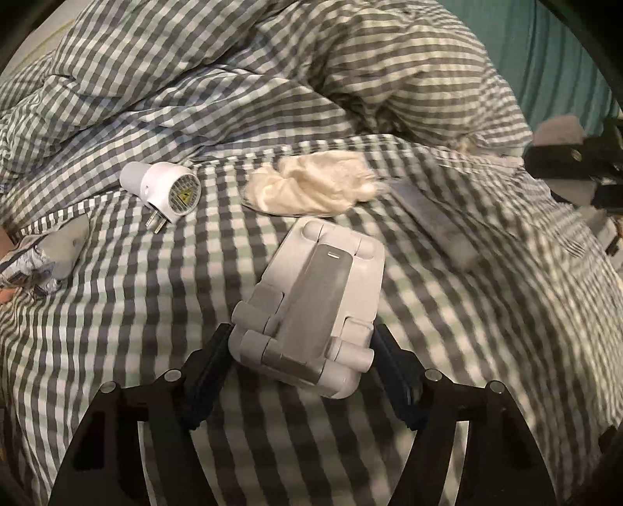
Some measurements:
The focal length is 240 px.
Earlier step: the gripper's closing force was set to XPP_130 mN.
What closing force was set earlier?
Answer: XPP_130 mN
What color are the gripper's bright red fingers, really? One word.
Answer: Black
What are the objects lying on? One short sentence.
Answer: They are lying on checkered bedding.
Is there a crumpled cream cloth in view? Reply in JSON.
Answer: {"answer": "yes"}
